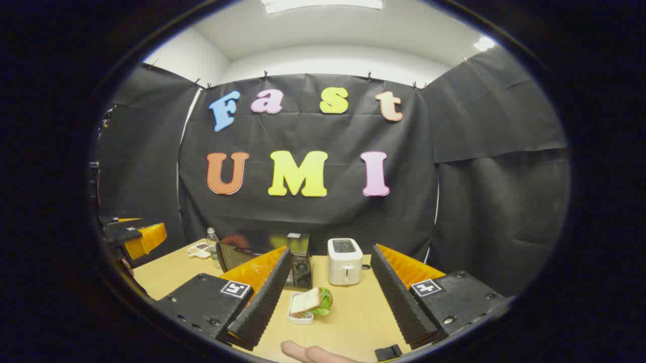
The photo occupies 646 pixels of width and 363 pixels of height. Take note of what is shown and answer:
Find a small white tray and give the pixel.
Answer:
[297, 314]

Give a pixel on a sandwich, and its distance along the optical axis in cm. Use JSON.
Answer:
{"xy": [312, 301], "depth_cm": 32.4}

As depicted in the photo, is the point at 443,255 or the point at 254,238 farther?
the point at 443,255

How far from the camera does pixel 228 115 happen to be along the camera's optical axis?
92.6 centimetres

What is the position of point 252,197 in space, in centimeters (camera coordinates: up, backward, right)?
(-8.6, -94.0, -45.4)

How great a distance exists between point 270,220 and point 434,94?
5.235 ft

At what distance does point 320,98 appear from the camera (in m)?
0.980

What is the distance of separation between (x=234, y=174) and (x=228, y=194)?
15.7cm

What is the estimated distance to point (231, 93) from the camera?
91.1cm

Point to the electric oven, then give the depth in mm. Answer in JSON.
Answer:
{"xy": [301, 254], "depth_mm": 468}

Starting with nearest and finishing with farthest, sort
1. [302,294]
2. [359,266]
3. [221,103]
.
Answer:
[302,294], [359,266], [221,103]

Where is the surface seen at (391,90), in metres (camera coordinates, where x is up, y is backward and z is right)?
(0.858, -1.006, 0.529)

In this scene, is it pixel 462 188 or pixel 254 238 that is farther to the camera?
pixel 462 188

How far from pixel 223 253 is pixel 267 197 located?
526 millimetres

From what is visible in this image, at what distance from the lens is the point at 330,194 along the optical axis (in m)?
0.949

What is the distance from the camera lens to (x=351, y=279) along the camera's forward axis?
509 mm

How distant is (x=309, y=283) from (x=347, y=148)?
2.745 ft

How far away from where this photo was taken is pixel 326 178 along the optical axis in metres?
0.958

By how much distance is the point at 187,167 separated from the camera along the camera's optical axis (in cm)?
89.9

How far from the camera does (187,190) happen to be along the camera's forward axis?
35.45 inches
